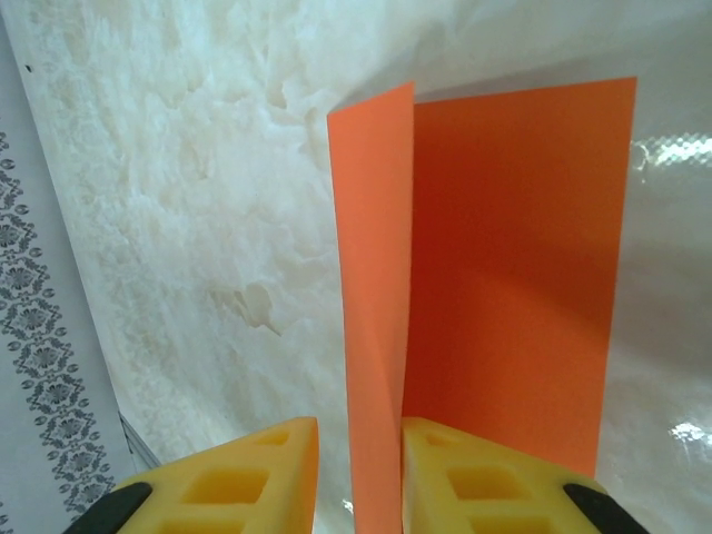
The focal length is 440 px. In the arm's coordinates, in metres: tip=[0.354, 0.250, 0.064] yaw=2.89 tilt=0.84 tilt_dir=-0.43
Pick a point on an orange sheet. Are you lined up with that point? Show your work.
Orange sheet: pixel (517, 180)
Spot straight below the gripper: (492, 353)
Error right in the picture ≈ 0.003 m
Error up in the picture ≈ 0.050 m
Picture right, in the arm's axes = (cos(yaw), sin(yaw)) = (cos(2.89), sin(2.89)) = (-0.969, 0.249)
Picture up, in the arm's axes = (-sin(yaw), cos(yaw)) = (-0.249, -0.969)
Move = error right × picture right + error up × picture up = 0.003 × (-0.969, 0.249) + 0.050 × (-0.249, -0.969) = (-0.015, -0.048) m
Goal = tip + move = (0.354, 0.250) + (-0.015, -0.048) = (0.339, 0.202) m
Distance to move = √((-0.015)² + (-0.048)²) = 0.050 m
Lined up (within 0.02 m)? 0.050 ≥ 0.02, so no
